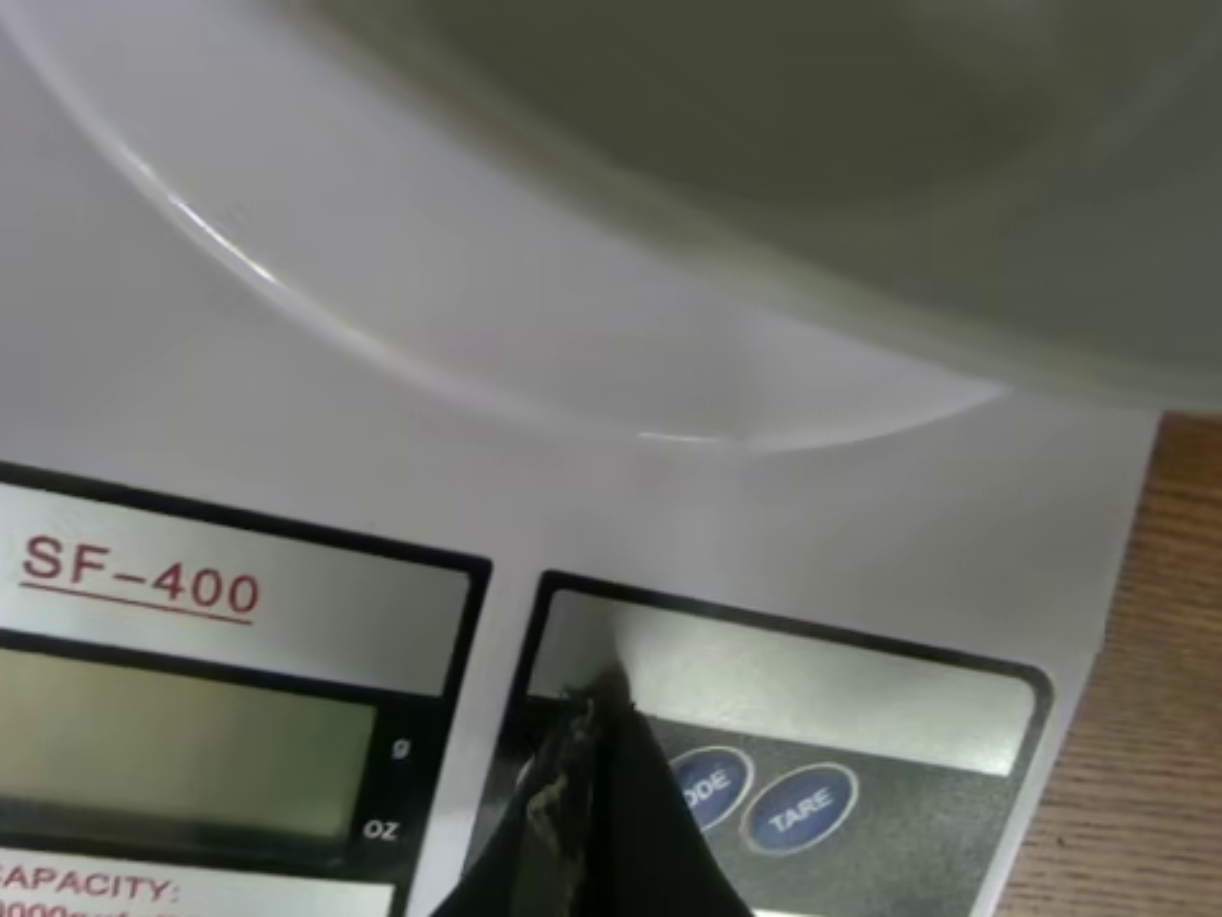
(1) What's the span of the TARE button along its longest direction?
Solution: 15 millimeters
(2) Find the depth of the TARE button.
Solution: 104 millimeters
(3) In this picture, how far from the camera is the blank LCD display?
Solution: 87 millimeters
